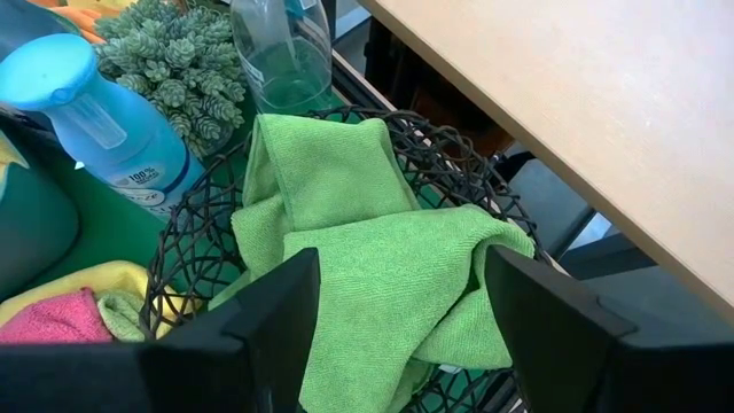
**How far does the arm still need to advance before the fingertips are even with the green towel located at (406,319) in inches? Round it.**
Close to 5 inches.

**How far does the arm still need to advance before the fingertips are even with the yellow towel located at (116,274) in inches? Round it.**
Close to 8 inches.

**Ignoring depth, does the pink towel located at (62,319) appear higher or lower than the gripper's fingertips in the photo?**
In the photo, the pink towel located at (62,319) appears lower than the gripper's fingertips.

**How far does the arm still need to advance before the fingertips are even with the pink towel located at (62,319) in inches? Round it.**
Close to 6 inches.

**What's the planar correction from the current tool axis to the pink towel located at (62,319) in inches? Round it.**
Move 10 inches to the left and 5 inches down to align with the pink towel located at (62,319).

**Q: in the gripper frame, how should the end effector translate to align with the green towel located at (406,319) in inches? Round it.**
It needs 1 inch to the right and 4 inches down.

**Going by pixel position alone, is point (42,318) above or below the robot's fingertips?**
Point (42,318) appears below the robot's fingertips in the photo.

